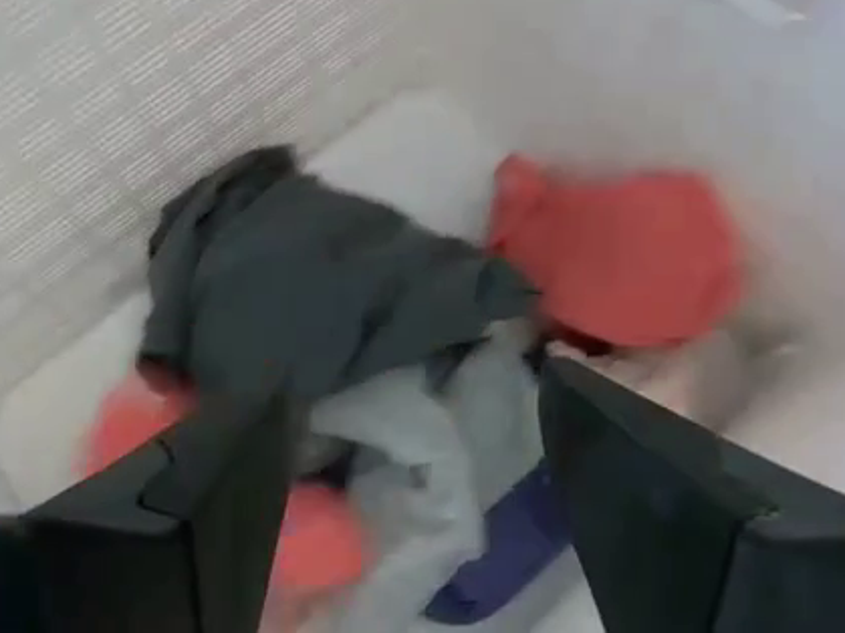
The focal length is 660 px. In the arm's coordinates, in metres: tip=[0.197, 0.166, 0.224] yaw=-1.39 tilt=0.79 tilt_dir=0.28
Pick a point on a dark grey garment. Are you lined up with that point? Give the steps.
Dark grey garment: pixel (303, 281)
Spot straight below the gripper: (432, 499)
Gap right in the image ~ -0.050 m
Gap up in the image ~ 0.084 m
Image right, in the arm's axes = (cos(yaw), sin(yaw)) = (cos(-1.39), sin(-1.39)) = (0.180, -0.984)
Image up, in the arm's axes = (-sin(yaw), cos(yaw)) = (0.984, 0.180)
Move = gap right * image right + gap up * image up = -0.050 * (0.180, -0.984) + 0.084 * (0.984, 0.180) = (0.074, 0.064) m
Goal = tip + move = (0.197, 0.166) + (0.074, 0.064) = (0.271, 0.230) m
Distance to move = sqrt(0.074**2 + 0.064**2) = 0.098 m
Lined up (within 0.02 m)? 0.098 >= 0.02, so no
